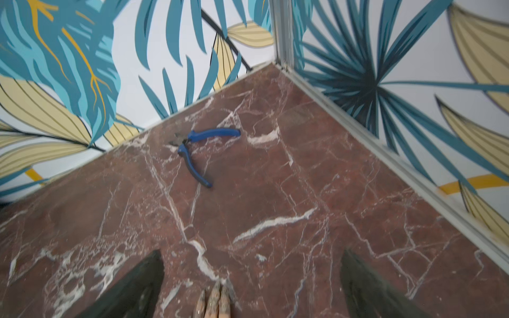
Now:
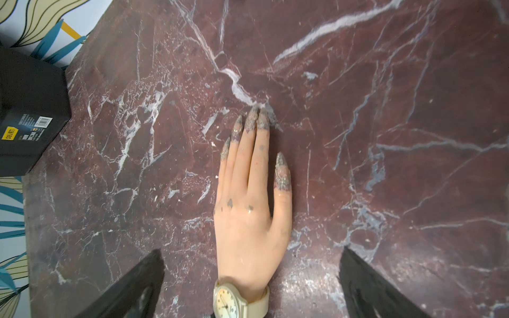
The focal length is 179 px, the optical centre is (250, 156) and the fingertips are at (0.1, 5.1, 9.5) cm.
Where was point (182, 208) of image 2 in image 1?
out of view
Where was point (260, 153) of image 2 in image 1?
out of view
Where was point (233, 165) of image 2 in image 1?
out of view
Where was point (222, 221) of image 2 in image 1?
out of view
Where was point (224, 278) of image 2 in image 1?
out of view
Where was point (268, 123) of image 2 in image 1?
[229, 304]
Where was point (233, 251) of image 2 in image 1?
out of view
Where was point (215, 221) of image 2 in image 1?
out of view
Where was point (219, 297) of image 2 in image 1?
out of view
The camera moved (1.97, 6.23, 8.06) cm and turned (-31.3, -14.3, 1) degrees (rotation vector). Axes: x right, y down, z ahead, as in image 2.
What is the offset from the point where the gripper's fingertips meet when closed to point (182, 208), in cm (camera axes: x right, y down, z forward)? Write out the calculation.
In image 1: out of view, so can't triangulate
Depth by eye ~ 25.8 cm
Right of the camera ~ -9.8 cm
Down from the camera ~ 7.0 cm
Offset = (right, down, depth) - fingertips = (-9.8, 7.0, 25.8) - (0.1, 5.1, 9.5) = (-9.9, 1.9, 16.3) cm
Between the fingers? no
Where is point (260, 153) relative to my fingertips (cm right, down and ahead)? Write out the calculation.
In image 1: out of view, so can't triangulate
Depth by eye ~ 17.9 cm
Right of the camera = (x - centre x) * depth / focal length = (260 - 250) * 17.9 / 179 = 1.0 cm
Down from the camera = (y - centre y) * depth / focal length = (153 - 156) * 17.9 / 179 = -0.3 cm
Offset = (right, down, depth) - fingertips = (1.0, -0.3, 17.9) - (0.1, 5.1, 9.5) = (0.9, -5.4, 8.4) cm
Between the fingers? no
